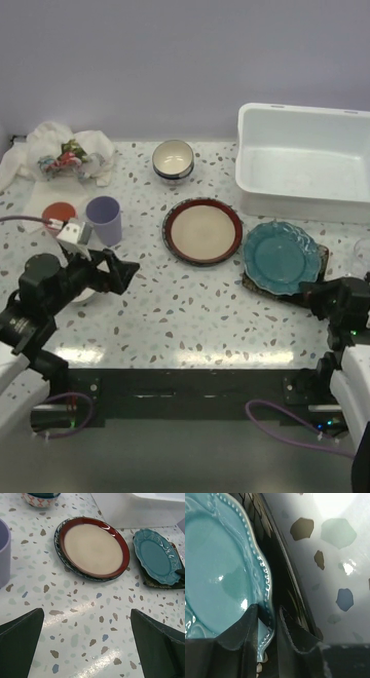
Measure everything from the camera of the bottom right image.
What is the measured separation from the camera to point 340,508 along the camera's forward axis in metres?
0.110

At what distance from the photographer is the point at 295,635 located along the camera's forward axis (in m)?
0.085

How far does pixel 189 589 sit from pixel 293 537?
0.165 metres

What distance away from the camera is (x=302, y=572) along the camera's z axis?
141 mm

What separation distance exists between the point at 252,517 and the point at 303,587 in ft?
0.212

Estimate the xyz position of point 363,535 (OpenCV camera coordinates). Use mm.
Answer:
(48, -28, 105)

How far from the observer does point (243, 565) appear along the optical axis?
16.0 cm

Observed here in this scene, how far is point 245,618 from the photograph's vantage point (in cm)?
10.9

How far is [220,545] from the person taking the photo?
0.174m

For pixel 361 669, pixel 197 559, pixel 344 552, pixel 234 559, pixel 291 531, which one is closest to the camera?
pixel 361 669

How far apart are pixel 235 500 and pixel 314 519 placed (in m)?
0.054

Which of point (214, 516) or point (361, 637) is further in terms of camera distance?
point (214, 516)

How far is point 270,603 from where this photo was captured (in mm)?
123

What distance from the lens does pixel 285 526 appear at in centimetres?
14.2

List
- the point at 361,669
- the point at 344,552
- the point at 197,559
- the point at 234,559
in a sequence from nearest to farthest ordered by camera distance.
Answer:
the point at 361,669
the point at 344,552
the point at 234,559
the point at 197,559

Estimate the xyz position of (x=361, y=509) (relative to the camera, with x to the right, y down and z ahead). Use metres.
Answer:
(0.046, -0.042, 0.103)

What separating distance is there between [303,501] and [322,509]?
0.016m

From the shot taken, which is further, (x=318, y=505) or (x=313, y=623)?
(x=313, y=623)

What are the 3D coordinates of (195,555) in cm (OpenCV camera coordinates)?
(-9.5, -3.5, 20.7)

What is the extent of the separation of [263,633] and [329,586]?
0.192 ft

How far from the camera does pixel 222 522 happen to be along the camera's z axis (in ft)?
0.495

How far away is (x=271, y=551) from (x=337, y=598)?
0.185ft

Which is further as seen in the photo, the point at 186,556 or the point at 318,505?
the point at 186,556
